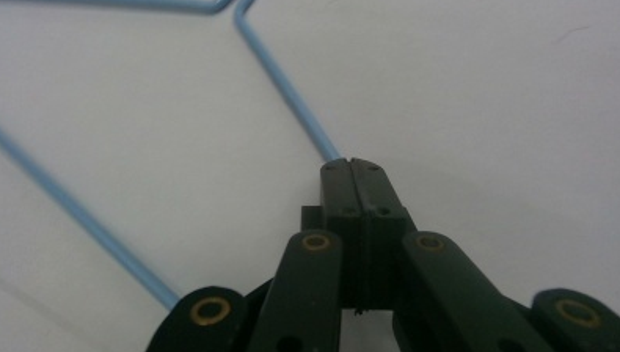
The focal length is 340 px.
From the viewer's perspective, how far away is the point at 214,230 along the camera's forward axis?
118 mm

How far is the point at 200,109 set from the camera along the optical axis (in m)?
0.136

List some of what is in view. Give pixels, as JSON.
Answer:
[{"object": "bottom wire", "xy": [77, 216]}, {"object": "shoulder wire", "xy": [284, 77]}]

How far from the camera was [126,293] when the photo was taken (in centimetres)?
11.6

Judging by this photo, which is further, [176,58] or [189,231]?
[176,58]

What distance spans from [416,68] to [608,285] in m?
0.090

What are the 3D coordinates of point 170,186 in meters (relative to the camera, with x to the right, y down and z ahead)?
(-0.051, 0.004, 0.126)

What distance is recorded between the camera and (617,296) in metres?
0.093

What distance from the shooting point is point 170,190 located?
0.126m

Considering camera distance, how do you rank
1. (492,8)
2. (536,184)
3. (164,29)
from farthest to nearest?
(164,29)
(492,8)
(536,184)

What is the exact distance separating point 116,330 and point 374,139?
0.350 feet

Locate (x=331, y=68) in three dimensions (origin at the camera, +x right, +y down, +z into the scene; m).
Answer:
(0.009, -0.042, 0.132)

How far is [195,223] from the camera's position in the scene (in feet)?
0.394

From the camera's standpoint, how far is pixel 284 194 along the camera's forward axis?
119 mm

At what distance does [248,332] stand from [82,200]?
11.0cm

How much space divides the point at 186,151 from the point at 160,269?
4.3 cm

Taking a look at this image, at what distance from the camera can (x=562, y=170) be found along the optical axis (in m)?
0.106

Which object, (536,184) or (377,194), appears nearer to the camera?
(377,194)
